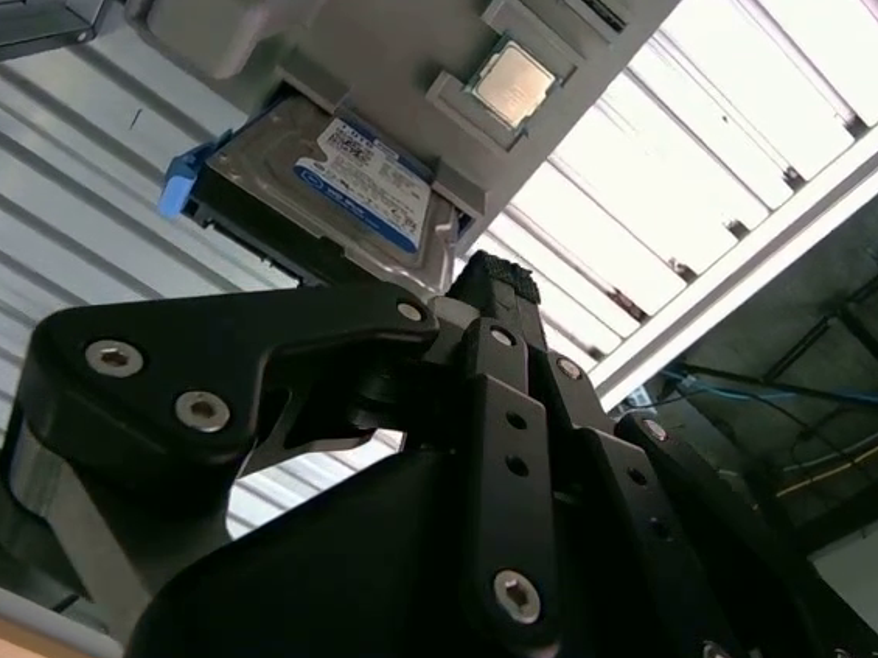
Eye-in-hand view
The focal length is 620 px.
Operator: In the real world, how wide is the processor chip at pixel (512, 84), in m? Just the number.
Robot: 0.034
Operator: Checking: how far is the processor chip at pixel (512, 84) from my camera right now, in m? Just the number.
Robot: 0.315
